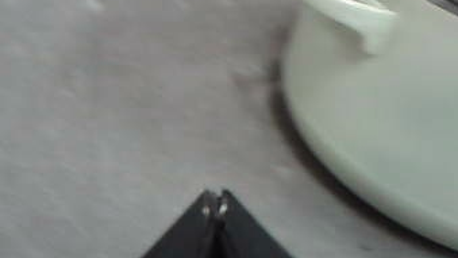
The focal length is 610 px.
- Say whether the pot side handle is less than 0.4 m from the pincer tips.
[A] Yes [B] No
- A
